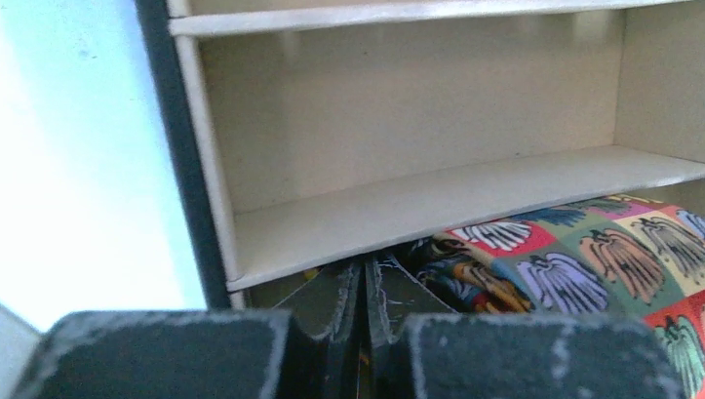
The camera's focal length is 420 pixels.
Along the viewing direction, how far away is the surface at (397, 13)?
[A] 2.2 centimeters
[B] 4.7 centimeters
[C] 9.8 centimeters
[D] 20.4 centimeters
Answer:
C
Range to the surface at (215, 307)?
[A] 4.9 centimeters
[B] 10.2 centimeters
Answer:
B
What's the depth to the surface at (350, 267)?
[A] 5.2 centimeters
[B] 10.7 centimeters
[C] 3.6 centimeters
[D] 7.4 centimeters
Answer:
B
